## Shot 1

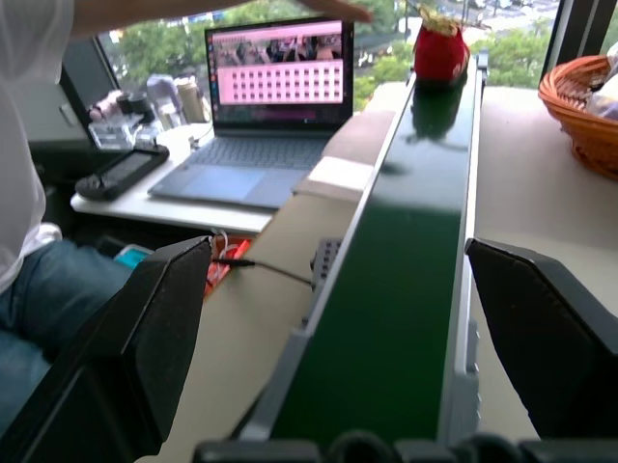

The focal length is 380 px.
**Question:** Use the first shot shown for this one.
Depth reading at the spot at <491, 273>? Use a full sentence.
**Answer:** Seen from the camera, the spot at <491, 273> lies at a depth of 3.7 in.

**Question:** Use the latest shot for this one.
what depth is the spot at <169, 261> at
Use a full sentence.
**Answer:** From where the picture was taken, the spot at <169, 261> is about 3.1 in away.

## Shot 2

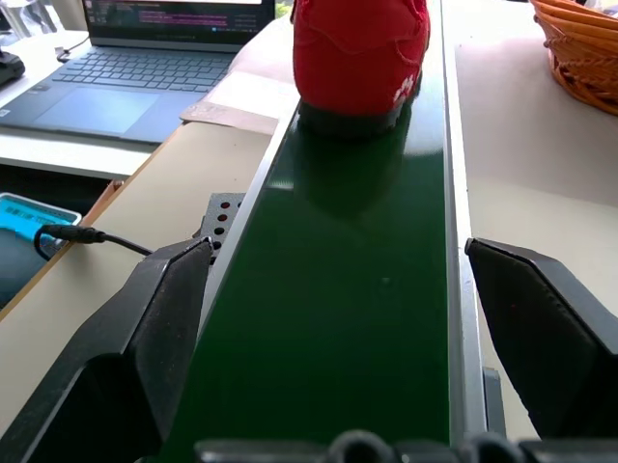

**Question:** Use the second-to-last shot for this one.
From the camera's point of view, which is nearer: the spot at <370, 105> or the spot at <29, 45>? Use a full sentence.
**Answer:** Between the spot at <370, 105> and the spot at <29, 45>, the one more in the foreground is the spot at <29, 45>.

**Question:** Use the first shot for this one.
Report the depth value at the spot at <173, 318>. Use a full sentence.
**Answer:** Looking through the camera, the spot at <173, 318> is about 3.0 in away.

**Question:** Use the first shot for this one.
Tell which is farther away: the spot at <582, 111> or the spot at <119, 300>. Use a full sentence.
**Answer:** Of the spot at <582, 111> and the spot at <119, 300>, the one with the larger depth is the spot at <582, 111>.

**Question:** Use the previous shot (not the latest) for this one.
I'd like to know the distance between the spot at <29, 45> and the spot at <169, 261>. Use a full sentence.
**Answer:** The 3D distance between the spot at <29, 45> and the spot at <169, 261> comes to 17.4 in.

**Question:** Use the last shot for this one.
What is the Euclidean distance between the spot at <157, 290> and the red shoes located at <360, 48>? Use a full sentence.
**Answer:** The straight-line distance between the spot at <157, 290> and the red shoes located at <360, 48> is 5.2 in.

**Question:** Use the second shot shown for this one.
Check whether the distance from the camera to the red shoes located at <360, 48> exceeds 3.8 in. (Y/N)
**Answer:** Y

